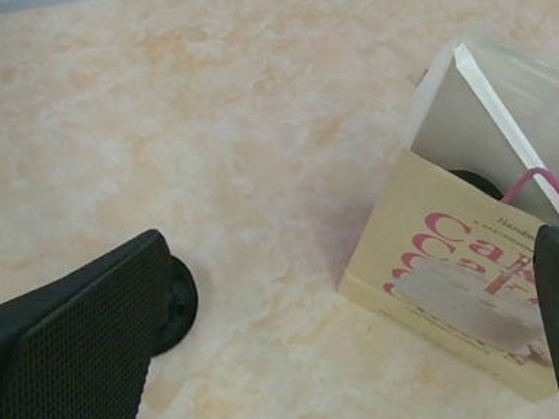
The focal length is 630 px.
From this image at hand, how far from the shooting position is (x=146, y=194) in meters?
0.638

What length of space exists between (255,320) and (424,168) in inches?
10.92

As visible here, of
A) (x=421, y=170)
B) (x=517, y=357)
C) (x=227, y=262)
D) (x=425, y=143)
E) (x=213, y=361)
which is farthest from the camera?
(x=227, y=262)

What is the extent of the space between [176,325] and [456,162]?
0.898 feet

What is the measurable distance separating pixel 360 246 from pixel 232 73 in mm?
307

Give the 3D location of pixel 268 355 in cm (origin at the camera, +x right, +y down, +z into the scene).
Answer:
(-0.8, 12.9, 57.3)

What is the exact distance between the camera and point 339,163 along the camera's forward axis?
2.203 feet

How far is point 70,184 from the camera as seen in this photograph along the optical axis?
63.6cm

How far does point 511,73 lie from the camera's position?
0.414 meters

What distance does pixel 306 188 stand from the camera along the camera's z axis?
654 mm

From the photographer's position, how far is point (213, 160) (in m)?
0.661

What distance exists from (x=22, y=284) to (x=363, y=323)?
1.005ft

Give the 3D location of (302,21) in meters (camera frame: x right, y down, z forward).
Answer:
(0.028, -0.232, 0.763)

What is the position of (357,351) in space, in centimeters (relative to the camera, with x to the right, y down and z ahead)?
(7.2, 12.9, 58.0)

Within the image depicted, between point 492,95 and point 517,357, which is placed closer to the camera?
point 492,95

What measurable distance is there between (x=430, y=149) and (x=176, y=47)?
370 millimetres

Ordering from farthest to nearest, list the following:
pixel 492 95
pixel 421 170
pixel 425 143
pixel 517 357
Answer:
pixel 517 357, pixel 425 143, pixel 492 95, pixel 421 170

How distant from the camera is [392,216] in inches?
16.99

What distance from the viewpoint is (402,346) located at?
1.918ft

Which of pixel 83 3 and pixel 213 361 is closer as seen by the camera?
pixel 213 361

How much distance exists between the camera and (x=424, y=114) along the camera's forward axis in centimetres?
43.0

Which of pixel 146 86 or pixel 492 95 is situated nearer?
pixel 492 95

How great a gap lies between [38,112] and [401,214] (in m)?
0.426
